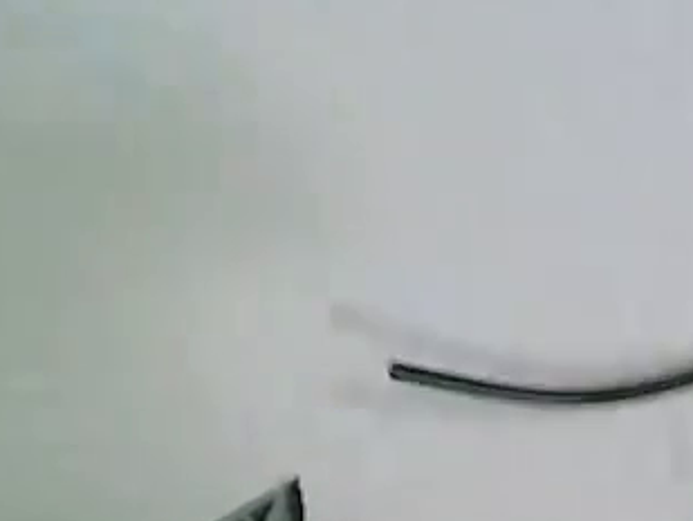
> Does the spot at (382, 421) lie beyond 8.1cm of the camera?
Yes
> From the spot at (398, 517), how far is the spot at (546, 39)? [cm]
approx 9.6cm
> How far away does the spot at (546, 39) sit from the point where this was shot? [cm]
I'd estimate 18.0cm.
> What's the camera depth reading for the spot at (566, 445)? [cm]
It's about 19.5cm away.
